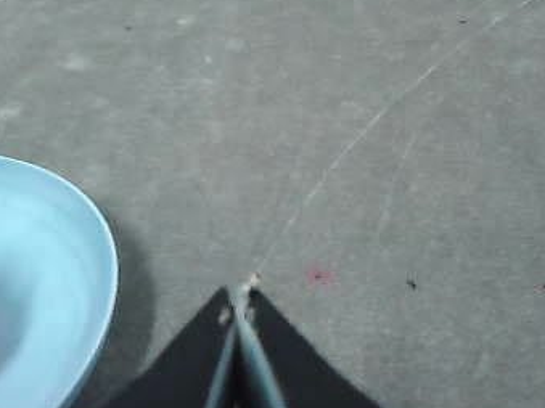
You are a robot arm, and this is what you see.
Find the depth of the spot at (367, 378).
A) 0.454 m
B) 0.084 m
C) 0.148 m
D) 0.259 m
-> D
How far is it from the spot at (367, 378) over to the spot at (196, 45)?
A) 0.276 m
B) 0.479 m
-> A
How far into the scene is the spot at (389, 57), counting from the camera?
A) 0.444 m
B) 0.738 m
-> A
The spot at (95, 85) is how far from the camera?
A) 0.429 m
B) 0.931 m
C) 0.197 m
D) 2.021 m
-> A
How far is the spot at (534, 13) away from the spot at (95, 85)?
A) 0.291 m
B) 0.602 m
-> A
